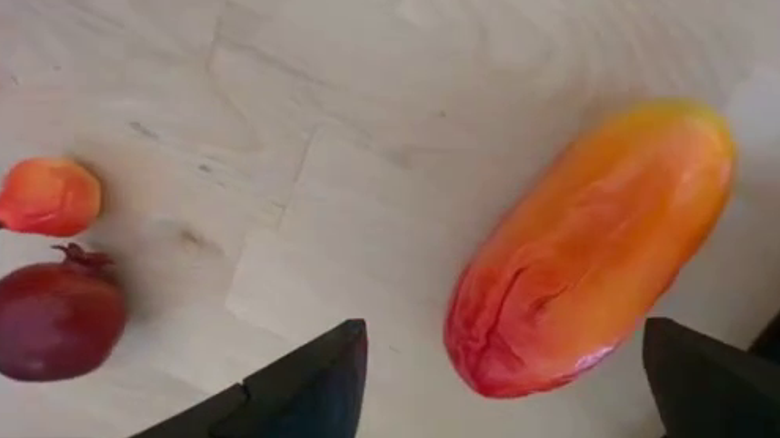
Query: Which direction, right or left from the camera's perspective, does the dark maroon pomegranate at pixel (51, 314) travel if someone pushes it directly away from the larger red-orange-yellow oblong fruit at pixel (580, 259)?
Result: left
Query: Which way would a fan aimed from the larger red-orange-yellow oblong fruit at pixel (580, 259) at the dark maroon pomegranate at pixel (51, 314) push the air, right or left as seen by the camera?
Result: left
